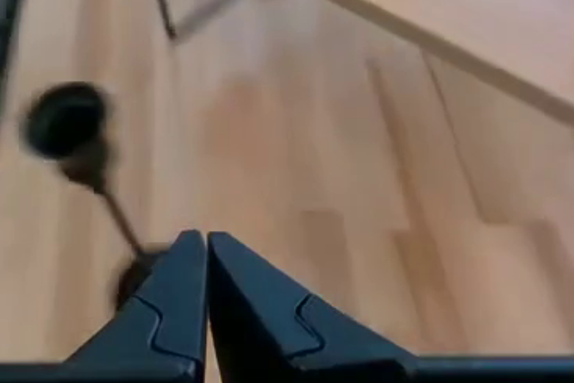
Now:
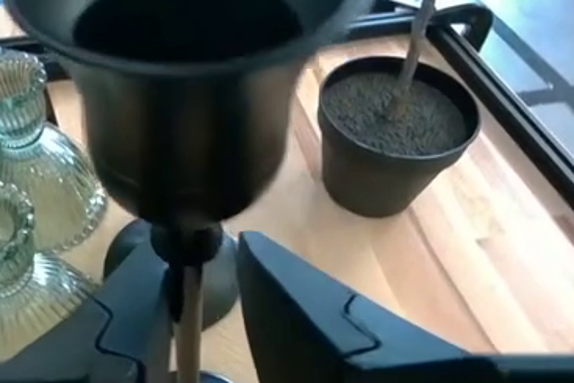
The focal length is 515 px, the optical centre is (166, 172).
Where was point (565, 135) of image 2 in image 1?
out of view
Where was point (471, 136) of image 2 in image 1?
out of view
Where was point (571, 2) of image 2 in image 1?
out of view
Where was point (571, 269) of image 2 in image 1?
out of view
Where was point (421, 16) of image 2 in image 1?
out of view
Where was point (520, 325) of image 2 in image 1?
out of view
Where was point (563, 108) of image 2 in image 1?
out of view
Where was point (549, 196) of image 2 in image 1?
out of view
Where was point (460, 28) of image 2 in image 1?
out of view
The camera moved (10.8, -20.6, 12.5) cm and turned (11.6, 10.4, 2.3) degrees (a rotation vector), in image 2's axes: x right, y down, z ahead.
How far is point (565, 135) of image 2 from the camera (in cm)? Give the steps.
In image 1: out of view, so can't triangulate
Depth ≈ 164.4 cm
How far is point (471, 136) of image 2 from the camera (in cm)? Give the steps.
In image 1: out of view, so can't triangulate
Depth ≈ 37.5 cm
